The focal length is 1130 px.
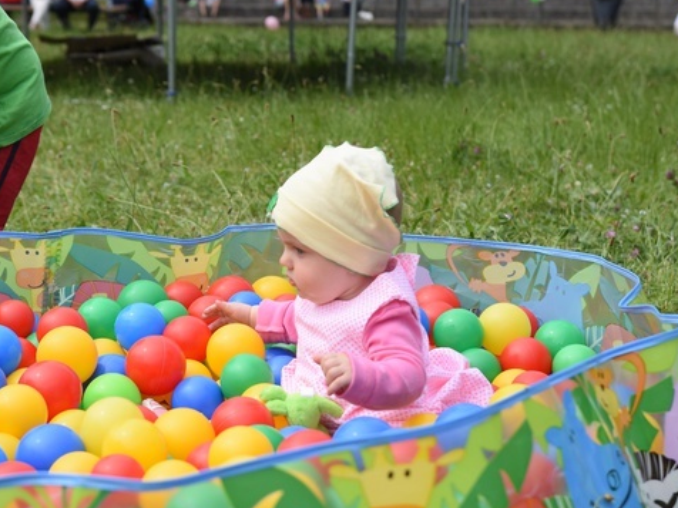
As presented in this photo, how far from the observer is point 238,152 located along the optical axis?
4.25 meters

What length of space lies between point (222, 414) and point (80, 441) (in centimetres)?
27

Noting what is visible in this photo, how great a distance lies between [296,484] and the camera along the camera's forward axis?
142 cm

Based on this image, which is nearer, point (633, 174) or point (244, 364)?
point (244, 364)

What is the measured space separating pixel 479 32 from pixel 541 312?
11.5m

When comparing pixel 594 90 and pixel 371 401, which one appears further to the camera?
pixel 594 90

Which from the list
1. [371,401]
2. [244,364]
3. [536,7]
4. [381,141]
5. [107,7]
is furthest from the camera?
[536,7]

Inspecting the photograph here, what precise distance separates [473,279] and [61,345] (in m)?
1.05

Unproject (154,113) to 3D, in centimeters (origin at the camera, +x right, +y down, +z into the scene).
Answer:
(-86, -66, 522)

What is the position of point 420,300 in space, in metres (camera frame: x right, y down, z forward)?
(0.20, 0.12, 2.80)

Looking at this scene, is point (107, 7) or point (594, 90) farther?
point (107, 7)

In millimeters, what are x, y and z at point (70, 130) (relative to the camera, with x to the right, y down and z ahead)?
(-1170, -541, 4862)

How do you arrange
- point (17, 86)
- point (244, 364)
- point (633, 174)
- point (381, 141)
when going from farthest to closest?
point (381, 141), point (633, 174), point (17, 86), point (244, 364)

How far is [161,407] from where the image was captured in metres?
2.38

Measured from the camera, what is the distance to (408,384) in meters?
2.02

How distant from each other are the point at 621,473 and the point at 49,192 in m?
2.64

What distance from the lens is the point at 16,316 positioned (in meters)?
2.68

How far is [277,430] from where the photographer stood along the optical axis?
2003 mm

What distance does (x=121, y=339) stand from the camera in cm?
265

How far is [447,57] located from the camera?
700cm

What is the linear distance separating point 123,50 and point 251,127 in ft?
12.9

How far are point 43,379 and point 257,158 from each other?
6.53 ft

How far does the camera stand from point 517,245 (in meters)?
2.75
